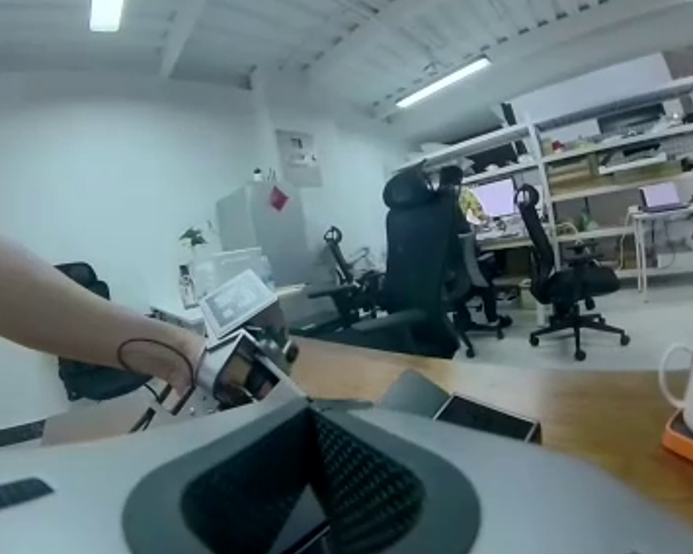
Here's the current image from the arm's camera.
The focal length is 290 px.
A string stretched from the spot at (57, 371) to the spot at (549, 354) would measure 3.44 m.
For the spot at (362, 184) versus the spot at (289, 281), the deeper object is the spot at (362, 184).
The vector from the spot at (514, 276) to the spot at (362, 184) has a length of 2.12 m.
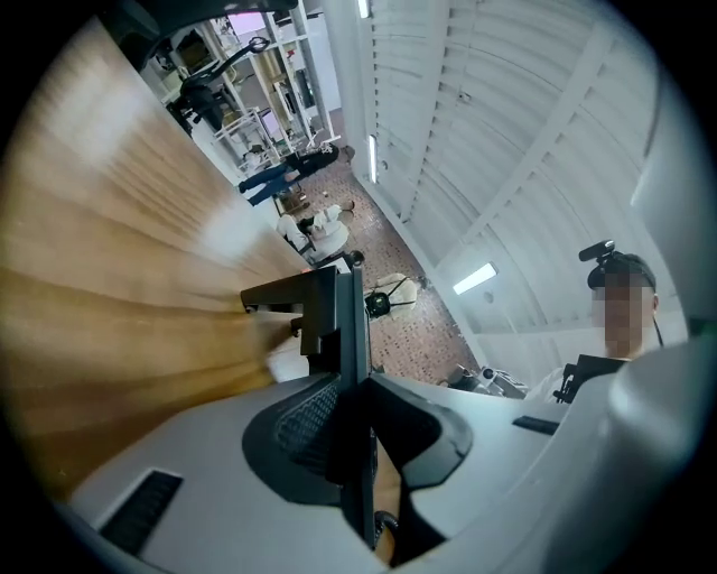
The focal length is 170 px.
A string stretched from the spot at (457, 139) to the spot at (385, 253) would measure 2.62 m.
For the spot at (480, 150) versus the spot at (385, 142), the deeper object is the spot at (385, 142).
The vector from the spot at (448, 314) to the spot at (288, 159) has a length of 3.95 m.
